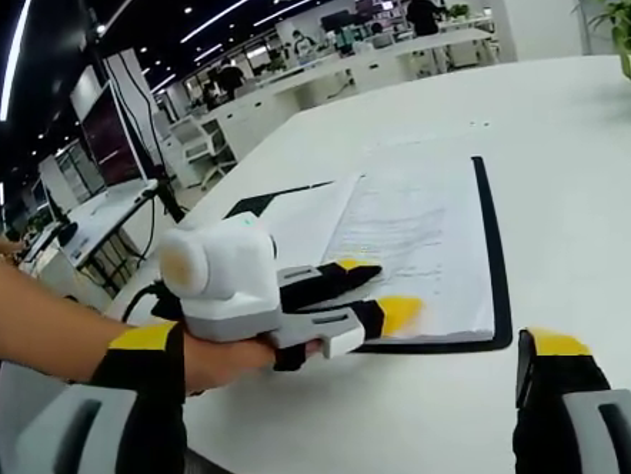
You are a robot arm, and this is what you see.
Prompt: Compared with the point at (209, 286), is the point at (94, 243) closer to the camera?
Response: no

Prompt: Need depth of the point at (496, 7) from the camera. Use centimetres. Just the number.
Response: 176.2

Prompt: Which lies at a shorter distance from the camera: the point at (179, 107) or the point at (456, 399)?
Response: point at (456, 399)

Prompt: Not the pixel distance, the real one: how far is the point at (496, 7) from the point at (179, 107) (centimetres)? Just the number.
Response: 565.4

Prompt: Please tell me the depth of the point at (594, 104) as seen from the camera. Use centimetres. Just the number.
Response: 36.7

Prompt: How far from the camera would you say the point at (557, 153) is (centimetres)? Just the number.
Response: 32.3

